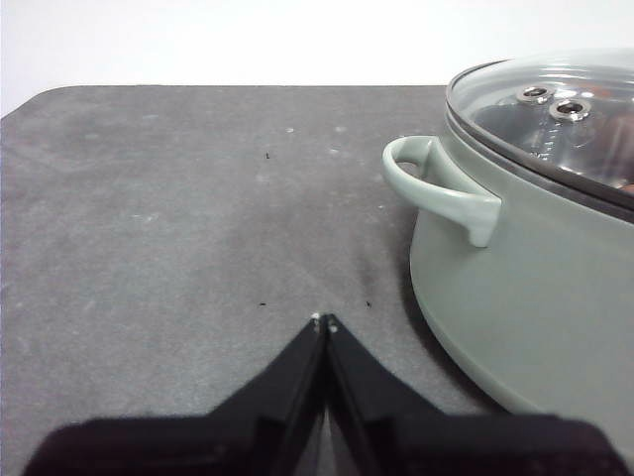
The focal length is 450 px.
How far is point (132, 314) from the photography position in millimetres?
298

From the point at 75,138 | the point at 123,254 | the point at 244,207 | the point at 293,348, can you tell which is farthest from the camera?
the point at 75,138

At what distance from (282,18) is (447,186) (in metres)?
0.568

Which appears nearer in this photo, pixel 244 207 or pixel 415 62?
pixel 244 207

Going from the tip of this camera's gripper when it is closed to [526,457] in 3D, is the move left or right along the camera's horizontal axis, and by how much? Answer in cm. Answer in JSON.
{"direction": "right", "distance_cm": 2.3}

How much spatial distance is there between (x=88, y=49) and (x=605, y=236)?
0.732 m

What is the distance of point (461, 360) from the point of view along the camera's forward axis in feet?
0.795

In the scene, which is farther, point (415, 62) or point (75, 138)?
point (415, 62)

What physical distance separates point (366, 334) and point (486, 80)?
0.590 feet

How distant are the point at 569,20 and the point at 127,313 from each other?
31.14 inches

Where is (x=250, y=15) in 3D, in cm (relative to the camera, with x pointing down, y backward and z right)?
(-33.1, -67.0, -11.0)

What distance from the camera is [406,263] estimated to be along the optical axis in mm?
351

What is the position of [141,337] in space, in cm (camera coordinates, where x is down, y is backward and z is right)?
(6.2, -28.2, -11.4)

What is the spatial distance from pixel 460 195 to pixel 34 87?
732mm

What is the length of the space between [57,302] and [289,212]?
0.632ft

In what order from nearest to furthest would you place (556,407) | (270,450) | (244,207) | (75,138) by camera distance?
1. (270,450)
2. (556,407)
3. (244,207)
4. (75,138)

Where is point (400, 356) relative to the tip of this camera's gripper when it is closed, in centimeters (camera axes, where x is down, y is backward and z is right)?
(4.5, -14.2, 4.7)

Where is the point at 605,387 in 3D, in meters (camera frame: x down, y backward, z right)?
(0.059, -0.179, 0.112)

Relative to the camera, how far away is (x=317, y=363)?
103 mm

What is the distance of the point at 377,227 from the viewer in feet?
1.281

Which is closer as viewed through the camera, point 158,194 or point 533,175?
point 533,175

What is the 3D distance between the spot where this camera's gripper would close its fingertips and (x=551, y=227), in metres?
0.102

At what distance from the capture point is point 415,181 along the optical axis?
19.7 cm

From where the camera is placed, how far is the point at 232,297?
315 mm

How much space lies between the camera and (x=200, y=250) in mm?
358

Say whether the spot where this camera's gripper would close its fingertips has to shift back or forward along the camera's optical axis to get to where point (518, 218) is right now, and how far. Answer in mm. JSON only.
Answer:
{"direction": "forward", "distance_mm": 51}

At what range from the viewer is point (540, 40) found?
74.3cm
